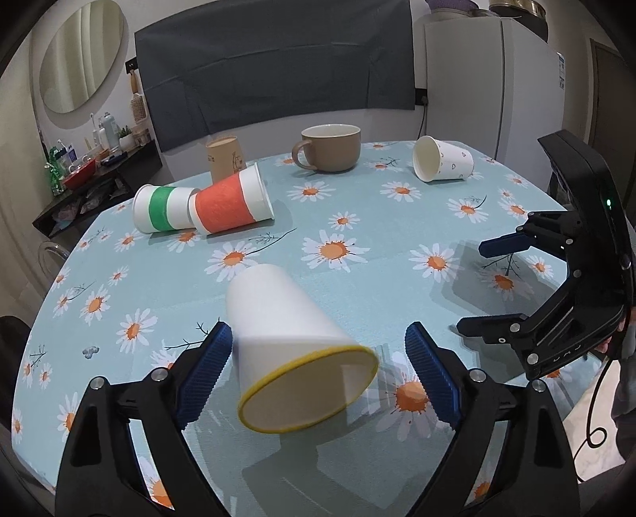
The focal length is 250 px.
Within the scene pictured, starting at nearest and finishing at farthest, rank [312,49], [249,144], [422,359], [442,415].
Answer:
[442,415], [422,359], [312,49], [249,144]

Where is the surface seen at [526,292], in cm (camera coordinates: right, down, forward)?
(20.5, 3.3, 17.3)

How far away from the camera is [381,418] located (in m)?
0.123

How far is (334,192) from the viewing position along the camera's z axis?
33.6cm

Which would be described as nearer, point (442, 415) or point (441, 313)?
point (442, 415)

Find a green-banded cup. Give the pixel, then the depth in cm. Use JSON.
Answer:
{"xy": [163, 206], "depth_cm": 26.2}

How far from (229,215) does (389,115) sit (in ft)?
3.283

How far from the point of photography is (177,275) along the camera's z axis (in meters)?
0.234

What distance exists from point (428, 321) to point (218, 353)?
0.150 metres

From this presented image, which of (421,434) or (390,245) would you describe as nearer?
(421,434)

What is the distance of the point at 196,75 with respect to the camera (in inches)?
25.93

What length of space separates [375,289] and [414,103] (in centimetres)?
110.1

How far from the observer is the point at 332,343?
0.094m

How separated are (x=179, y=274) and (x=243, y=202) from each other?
0.343ft

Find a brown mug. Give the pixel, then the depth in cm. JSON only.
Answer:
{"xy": [330, 147], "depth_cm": 34.4}

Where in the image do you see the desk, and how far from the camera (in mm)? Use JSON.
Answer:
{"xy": [357, 223], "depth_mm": 274}

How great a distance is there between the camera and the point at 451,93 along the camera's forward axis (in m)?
0.726

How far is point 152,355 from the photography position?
0.532 ft

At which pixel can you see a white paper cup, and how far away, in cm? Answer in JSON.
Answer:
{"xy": [286, 330], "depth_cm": 10.2}

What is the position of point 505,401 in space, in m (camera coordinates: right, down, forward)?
(0.066, 0.050, 0.055)

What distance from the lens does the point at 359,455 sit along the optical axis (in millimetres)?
107

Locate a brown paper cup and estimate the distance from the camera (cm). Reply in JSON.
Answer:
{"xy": [222, 157], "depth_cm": 31.9}

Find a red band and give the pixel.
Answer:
(230,203)
